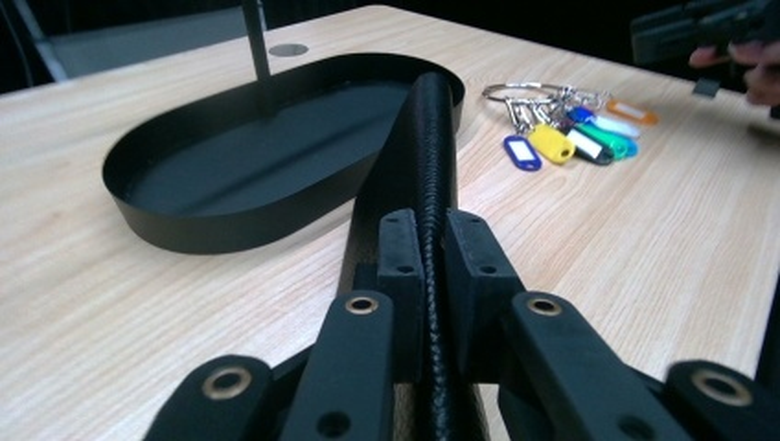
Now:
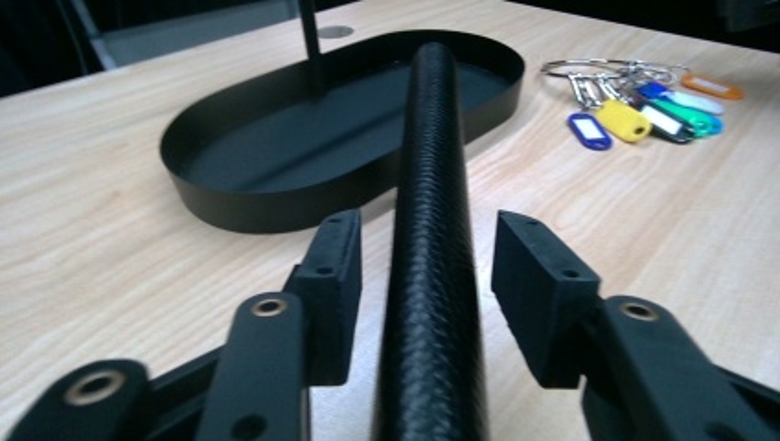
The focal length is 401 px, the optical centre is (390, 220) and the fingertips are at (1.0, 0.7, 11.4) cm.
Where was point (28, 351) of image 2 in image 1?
out of view
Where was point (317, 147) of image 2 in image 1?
[266, 167]
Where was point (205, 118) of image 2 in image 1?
[153, 137]
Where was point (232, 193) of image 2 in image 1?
[176, 215]
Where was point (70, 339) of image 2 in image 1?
[2, 365]
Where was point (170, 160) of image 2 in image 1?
[112, 182]
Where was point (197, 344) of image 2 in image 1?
[136, 366]
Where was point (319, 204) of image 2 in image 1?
[263, 225]
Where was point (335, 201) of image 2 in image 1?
[280, 221]
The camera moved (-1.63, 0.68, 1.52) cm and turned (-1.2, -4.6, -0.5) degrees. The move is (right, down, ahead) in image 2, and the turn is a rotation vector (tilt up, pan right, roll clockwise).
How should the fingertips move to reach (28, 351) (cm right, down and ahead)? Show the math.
In image 1: out of view, so can't triangulate
Depth by eye ≈ 17.9 cm
Right of the camera ≈ -16.3 cm
Down from the camera ≈ 5.9 cm
Offset = (right, down, depth) - fingertips = (-16.3, 5.9, 17.9) - (1.0, 0.7, 11.4) = (-17.3, 5.2, 6.5) cm
Is that point where the fingertips would close? no
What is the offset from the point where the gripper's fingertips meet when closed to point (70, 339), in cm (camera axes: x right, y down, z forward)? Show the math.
In image 1: (2, 365)
Lens distortion: small, but there's too little parallax to triangulate reliably
Depth by eye ≈ 18.3 cm
Right of the camera ≈ -14.8 cm
Down from the camera ≈ 5.5 cm
Offset = (right, down, depth) - fingertips = (-14.8, 5.5, 18.3) - (1.0, 0.7, 11.4) = (-15.8, 4.8, 6.9) cm
Is that point where the fingertips would close? no
